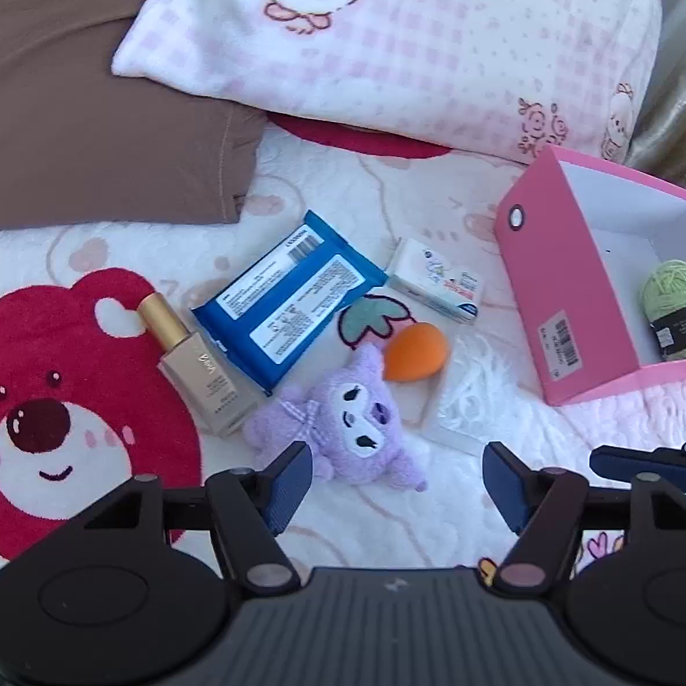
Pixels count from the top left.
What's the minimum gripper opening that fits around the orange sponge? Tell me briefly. About 1.9 inches, judging by the image.
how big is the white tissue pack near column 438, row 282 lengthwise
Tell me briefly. I'd guess 3.2 inches.
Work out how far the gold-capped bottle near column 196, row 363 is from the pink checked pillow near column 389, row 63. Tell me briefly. Estimated: 11.1 inches.
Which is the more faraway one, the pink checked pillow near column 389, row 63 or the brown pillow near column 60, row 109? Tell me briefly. The farther one is the pink checked pillow.
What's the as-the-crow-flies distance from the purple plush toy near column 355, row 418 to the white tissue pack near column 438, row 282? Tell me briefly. The distance is about 5.5 inches.
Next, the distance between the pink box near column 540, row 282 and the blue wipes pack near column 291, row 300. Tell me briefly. Just about 8.2 inches.
